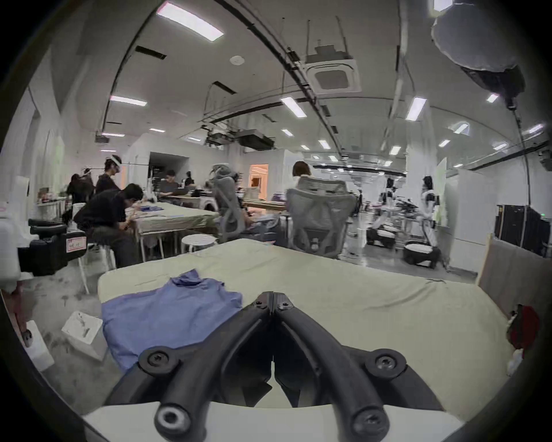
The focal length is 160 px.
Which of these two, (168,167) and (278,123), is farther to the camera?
(278,123)

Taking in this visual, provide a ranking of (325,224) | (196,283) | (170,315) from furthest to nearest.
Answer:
(325,224) > (196,283) > (170,315)

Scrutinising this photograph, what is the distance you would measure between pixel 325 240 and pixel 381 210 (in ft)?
9.21

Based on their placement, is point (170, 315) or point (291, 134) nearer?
point (170, 315)

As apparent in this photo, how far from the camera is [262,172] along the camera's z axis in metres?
7.51

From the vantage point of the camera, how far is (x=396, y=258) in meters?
2.42

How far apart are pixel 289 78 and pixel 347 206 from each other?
16.604 ft

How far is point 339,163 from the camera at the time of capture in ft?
25.03

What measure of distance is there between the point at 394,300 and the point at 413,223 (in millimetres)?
3142

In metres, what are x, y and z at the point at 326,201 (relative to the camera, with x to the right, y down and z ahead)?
(0.340, -0.133, 1.069)

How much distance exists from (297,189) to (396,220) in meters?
3.27

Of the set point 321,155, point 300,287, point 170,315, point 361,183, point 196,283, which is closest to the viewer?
point 170,315

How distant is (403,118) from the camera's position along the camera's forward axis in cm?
420.6

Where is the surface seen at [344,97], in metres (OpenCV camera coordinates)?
(2.629, -4.705, 4.729)

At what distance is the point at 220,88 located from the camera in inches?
185.58

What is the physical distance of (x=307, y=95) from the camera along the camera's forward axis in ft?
10.85

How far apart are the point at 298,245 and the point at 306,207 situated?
0.36 metres

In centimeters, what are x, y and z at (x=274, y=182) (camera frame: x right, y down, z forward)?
(-4.5, -176.0, 724.7)

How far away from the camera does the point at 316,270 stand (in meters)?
0.88

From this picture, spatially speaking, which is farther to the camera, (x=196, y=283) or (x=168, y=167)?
(x=168, y=167)

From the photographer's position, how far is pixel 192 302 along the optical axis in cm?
49.1

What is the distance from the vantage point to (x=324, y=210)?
1.11 m

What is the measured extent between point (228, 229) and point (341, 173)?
24.571 ft
